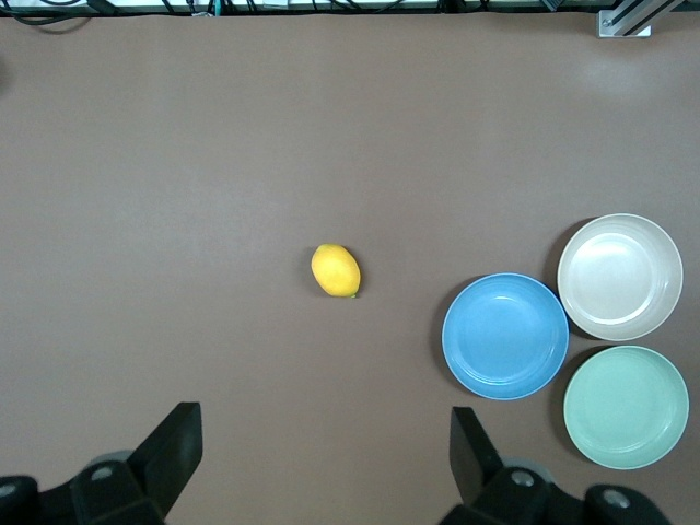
Prompt: Width of the lemon seen at (334, 267) greater than 3 cm?
Response: Yes.

